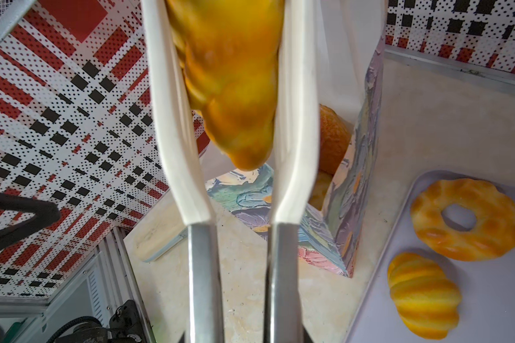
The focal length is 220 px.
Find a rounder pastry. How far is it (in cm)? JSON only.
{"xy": [495, 235], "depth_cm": 26.1}
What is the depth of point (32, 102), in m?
0.394
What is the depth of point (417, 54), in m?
0.442
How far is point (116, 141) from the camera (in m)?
0.510
